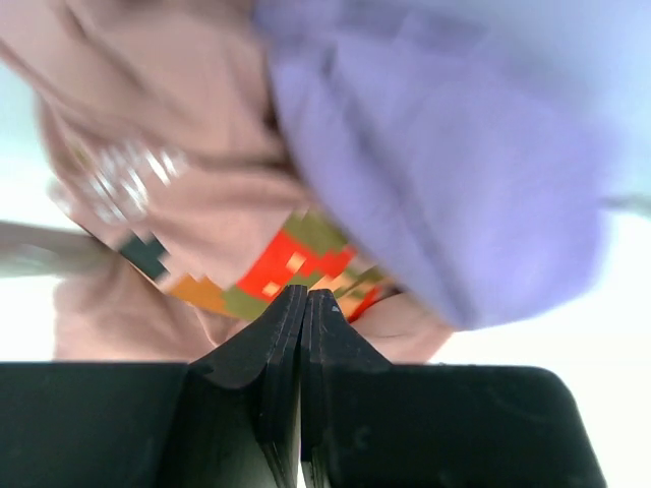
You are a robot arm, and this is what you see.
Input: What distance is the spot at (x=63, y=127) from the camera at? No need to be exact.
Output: 9 inches
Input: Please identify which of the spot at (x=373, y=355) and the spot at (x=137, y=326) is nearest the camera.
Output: The spot at (x=373, y=355)
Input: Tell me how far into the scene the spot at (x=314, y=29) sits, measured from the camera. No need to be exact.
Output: 9 inches
